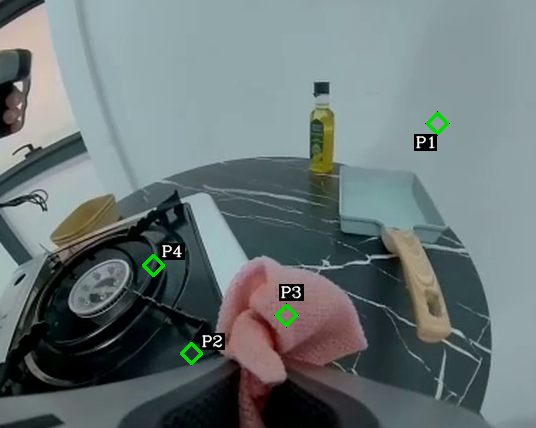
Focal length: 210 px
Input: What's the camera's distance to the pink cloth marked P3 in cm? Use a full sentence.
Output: The estimated depth of the pink cloth marked P3 from the camera is 8.9 cm.
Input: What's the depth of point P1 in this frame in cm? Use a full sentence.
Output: The distance between the camera and point P1 comes out to 50.4 cm.
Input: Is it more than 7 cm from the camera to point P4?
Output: yes
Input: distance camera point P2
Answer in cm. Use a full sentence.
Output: The estimated depth of point P2 from the camera is 10.2 cm.
